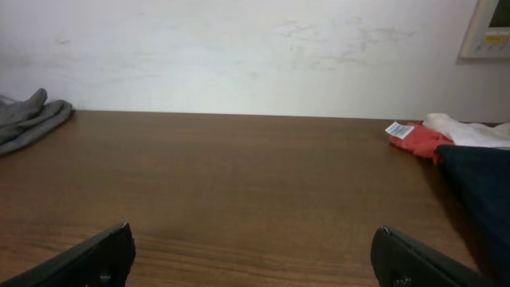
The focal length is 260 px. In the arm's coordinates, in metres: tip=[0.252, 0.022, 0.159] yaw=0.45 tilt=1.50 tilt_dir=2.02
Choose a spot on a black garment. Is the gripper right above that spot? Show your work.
Black garment: at (475, 167)
Going straight down, the gripper lands: below the image
Gap right in the image: about 0.317 m
Gap up in the image: about 0.242 m
Image right, in the arm's axes = (cos(yaw), sin(yaw)) = (cos(0.45), sin(0.45)) = (0.900, 0.435)
Image up, in the arm's axes = (-sin(yaw), cos(yaw)) = (-0.435, 0.900)
Move = gap right * image right + gap up * image up = 0.317 * (0.900, 0.435) + 0.242 * (-0.435, 0.900) = (0.180, 0.356) m
Target = tip + move = (0.252, 0.022) + (0.180, 0.356) = (0.432, 0.378) m
Length of the move = sqrt(0.180^2 + 0.356^2) = 0.399 m
Lined up (within 0.02 m)? 0.399 >= 0.02, so no
